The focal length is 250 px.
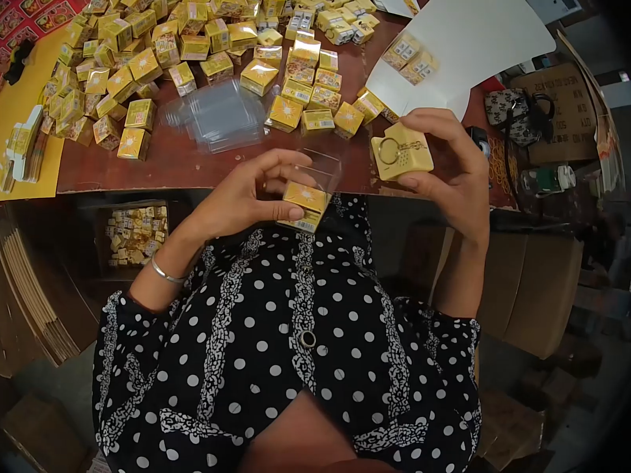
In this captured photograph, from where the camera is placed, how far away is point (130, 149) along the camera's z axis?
0.966 feet

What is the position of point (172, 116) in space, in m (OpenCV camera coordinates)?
(-0.244, -0.208, 0.331)

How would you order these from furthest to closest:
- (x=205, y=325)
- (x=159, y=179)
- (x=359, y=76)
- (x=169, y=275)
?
(x=359, y=76)
(x=159, y=179)
(x=169, y=275)
(x=205, y=325)

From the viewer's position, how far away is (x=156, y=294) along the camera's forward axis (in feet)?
0.892

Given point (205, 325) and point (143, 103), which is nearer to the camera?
point (205, 325)

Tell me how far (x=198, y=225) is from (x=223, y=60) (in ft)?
0.999

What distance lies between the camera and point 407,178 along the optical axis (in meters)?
0.198

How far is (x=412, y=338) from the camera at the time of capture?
0.250 metres

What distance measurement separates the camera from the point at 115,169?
31.8 cm

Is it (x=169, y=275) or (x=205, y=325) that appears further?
(x=169, y=275)

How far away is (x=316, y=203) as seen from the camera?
287 millimetres

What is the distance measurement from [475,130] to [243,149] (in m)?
0.504

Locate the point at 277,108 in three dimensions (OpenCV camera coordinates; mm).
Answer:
(-58, -205, 349)

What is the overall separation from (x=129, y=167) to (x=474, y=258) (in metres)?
0.549

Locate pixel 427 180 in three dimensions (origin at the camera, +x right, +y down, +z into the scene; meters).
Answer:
(0.101, -0.049, 0.198)

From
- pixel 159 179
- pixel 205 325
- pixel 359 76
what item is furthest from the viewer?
pixel 359 76

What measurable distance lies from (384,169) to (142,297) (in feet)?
1.121

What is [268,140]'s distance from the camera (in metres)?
0.387

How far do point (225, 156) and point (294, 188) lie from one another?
160 mm

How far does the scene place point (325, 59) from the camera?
1.153 feet

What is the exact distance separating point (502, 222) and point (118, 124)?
173.6 cm

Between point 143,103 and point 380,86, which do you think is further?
point 380,86

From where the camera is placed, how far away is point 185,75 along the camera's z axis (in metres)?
0.293
